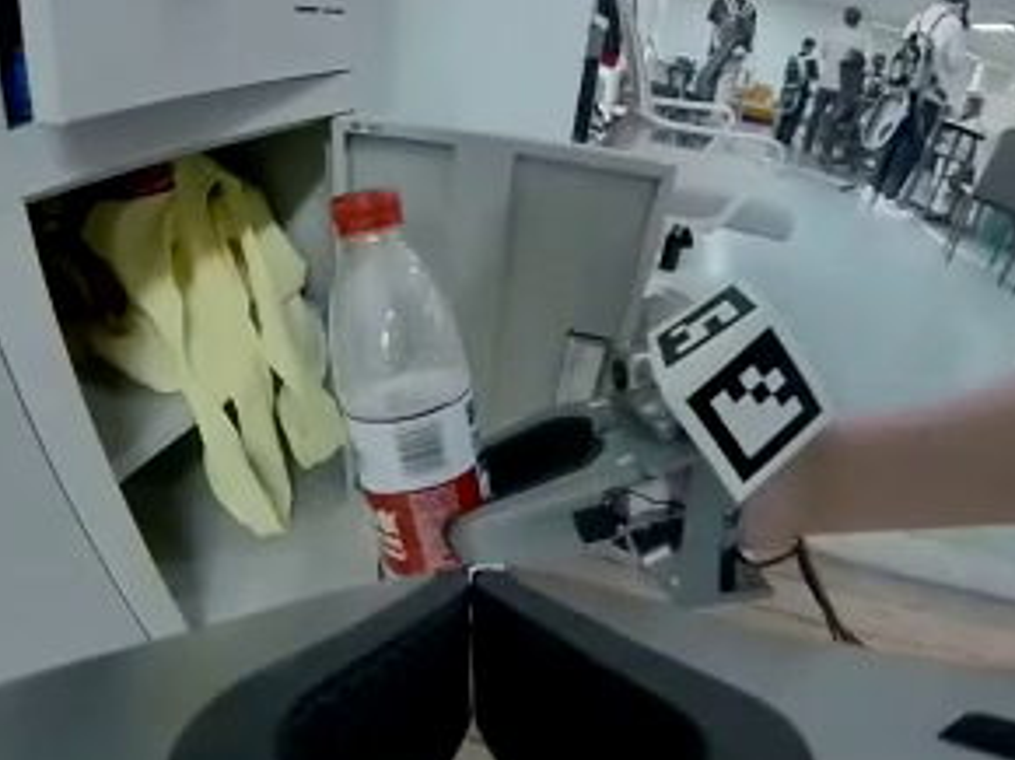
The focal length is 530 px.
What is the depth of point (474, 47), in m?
0.436
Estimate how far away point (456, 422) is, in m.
0.247
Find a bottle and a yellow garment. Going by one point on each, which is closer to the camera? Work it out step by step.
Bottle: pixel (397, 341), depth ~ 23.4 cm
Yellow garment: pixel (208, 274), depth ~ 41.7 cm
Compare the depths: 23.4 < 41.7
Closer to the camera: bottle
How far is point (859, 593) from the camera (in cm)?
83.5
